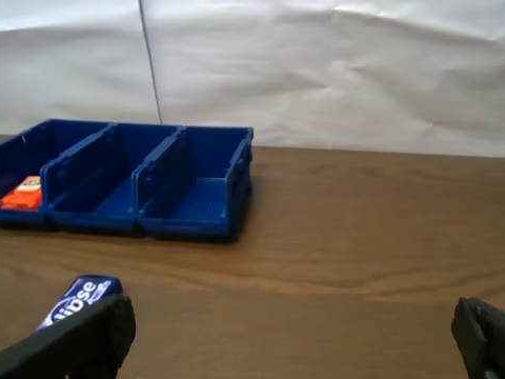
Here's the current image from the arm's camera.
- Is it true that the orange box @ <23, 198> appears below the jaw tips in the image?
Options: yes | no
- no
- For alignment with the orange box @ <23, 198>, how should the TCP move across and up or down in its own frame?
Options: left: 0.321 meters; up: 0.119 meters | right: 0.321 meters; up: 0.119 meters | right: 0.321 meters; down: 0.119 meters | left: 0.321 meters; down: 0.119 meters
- left: 0.321 meters; down: 0.119 meters
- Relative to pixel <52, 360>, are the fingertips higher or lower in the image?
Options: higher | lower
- higher
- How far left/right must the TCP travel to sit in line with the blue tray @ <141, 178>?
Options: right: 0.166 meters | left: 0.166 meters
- left: 0.166 meters
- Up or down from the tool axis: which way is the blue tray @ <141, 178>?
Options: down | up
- down
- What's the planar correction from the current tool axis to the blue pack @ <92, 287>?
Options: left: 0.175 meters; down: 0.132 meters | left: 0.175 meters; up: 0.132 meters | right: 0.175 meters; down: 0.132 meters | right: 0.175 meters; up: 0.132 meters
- left: 0.175 meters; down: 0.132 meters
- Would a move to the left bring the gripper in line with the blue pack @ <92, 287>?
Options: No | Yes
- Yes
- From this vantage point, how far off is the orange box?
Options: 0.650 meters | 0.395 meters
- 0.395 meters
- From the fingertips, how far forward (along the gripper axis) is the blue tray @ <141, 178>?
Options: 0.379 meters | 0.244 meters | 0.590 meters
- 0.244 meters
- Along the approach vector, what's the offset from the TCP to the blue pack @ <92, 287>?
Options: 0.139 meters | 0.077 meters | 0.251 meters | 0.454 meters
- 0.139 meters
